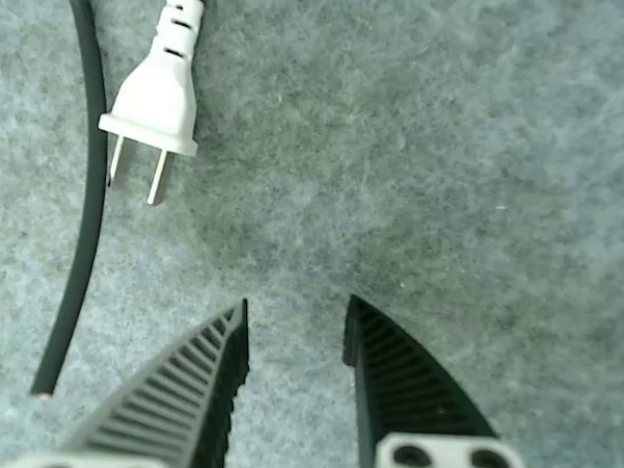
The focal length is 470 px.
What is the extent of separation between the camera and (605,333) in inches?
5.12

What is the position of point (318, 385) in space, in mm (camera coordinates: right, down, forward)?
(2, 45, 140)

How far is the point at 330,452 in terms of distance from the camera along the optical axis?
143 mm

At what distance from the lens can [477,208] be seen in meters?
0.13

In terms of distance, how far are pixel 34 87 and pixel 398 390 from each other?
0.418ft

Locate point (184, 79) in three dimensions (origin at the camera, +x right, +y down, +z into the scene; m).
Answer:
(-0.033, -0.039, 0.120)

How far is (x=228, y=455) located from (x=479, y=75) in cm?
13.2

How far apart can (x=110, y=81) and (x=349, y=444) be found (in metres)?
0.13

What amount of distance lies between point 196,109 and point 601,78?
0.344ft

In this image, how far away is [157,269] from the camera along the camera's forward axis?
0.455 ft

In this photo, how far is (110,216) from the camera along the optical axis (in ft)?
0.45

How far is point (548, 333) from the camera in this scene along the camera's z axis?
131mm

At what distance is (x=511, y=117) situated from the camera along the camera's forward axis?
0.403 ft

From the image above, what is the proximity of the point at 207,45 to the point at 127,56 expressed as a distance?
2.3cm

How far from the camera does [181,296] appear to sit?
0.458 ft

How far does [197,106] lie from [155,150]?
1.8 centimetres

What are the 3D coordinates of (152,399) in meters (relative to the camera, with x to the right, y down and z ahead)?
(-0.030, 0.031, 0.087)

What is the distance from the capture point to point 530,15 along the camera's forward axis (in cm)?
11.9
